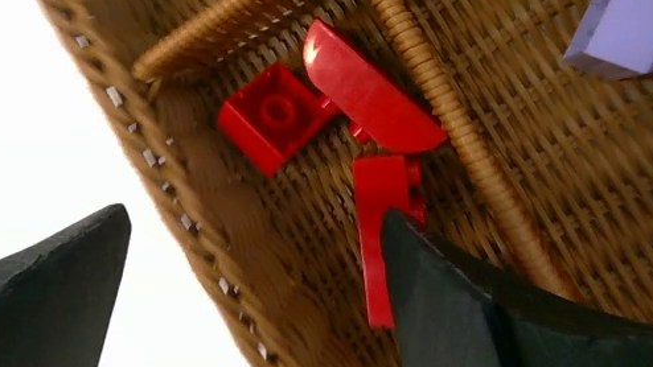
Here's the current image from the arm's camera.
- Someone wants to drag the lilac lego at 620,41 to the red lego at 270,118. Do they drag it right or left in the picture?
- Left.
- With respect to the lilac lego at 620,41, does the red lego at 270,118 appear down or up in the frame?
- Down.
